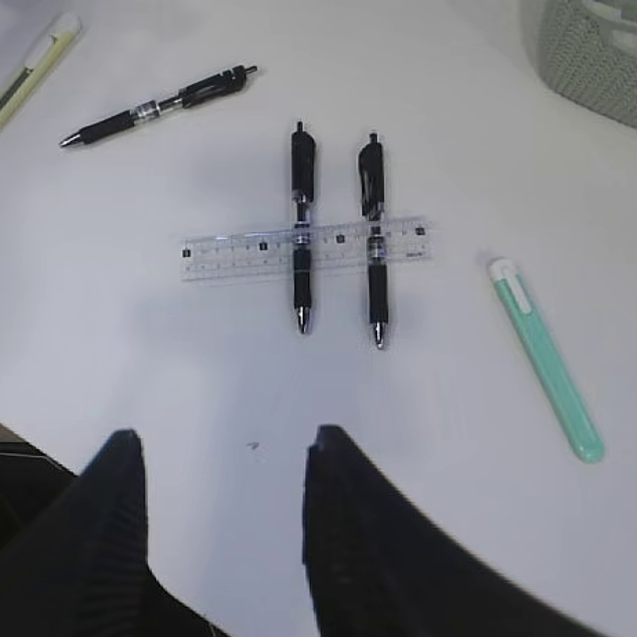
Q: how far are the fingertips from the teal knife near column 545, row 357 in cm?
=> Approximately 34.2 centimeters.
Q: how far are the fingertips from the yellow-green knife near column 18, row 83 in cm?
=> Approximately 43.9 centimeters.
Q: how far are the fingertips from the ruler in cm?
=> Approximately 32.5 centimeters.
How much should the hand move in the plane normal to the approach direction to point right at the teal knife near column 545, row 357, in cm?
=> 19.8 centimeters right, 12.3 centimeters down.
